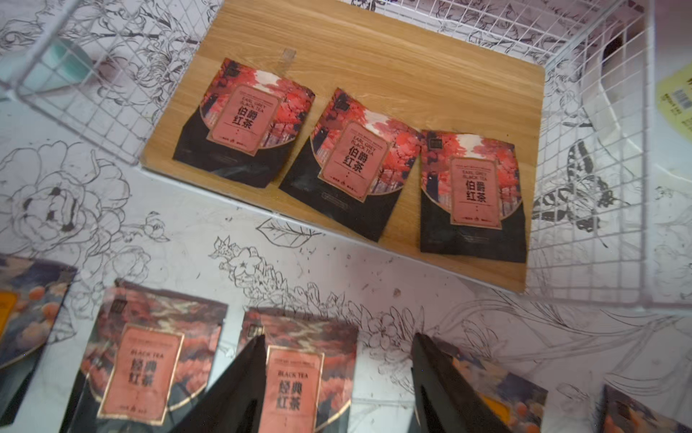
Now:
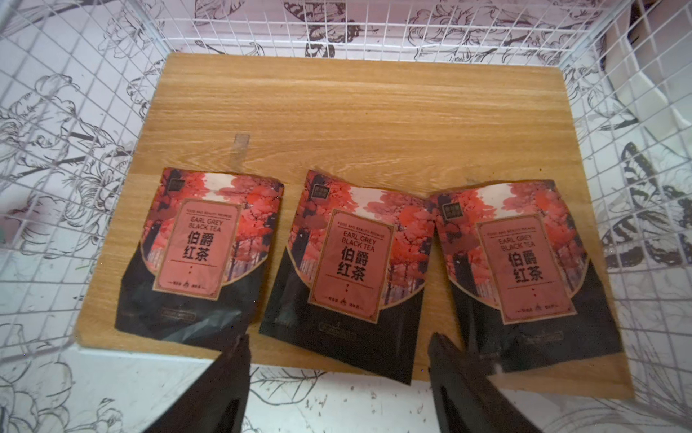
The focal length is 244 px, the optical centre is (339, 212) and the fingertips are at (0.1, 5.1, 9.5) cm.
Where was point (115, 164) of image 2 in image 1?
[181, 48]
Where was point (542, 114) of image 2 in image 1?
[521, 97]
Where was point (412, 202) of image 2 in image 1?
[408, 130]
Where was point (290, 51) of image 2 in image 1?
out of view
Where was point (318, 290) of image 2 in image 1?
[326, 170]
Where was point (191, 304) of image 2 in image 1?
[234, 154]
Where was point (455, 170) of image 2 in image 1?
[445, 119]
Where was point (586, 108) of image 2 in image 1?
[558, 107]
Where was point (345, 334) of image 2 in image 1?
[340, 204]
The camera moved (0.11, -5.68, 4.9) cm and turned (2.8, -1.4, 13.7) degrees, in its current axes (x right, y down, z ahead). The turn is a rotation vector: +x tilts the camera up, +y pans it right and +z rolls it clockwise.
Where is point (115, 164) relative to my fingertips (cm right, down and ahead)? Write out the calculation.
In image 1: (181, 48)
Lens distortion: small, but non-square pixels can throw off triangulation
Depth by eye ≈ 17.7 cm
Right of the camera ≈ -16.3 cm
Down from the camera ≈ -3.2 cm
Offset = (right, down, depth) − fingertips = (-16.3, -3.2, 17.7) − (0.1, 5.1, 9.5) = (-16.4, -8.3, 8.2) cm
Between the fingers? no
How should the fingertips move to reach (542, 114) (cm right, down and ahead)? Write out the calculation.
In image 1: (521, 97)
Lens distortion: small
Corrected for the turn = (521, 97) rotated by (-2.8, 1.4, -13.7) degrees = (495, 70)
Shift in x = 495 − 542 = -47 px
Pixels from centre = 495 − 339 = 156 px
Depth = (focal length × move right − pixels from centre × move ahead) / shift = (244 × 0.11 − 156 × 4.9) / (-47) = (26.84 − 764.4) / (-47) = -737.56 / (-47) = 15.7 cm
Right of the camera ≈ 13.2 cm
Down from the camera ≈ -5.9 cm
Offset = (right, down, depth) − fingertips = (13.2, -5.9, 15.7) − (0.1, 5.1, 9.5) = (13.1, -11.0, 6.2) cm
Between the fingers? no
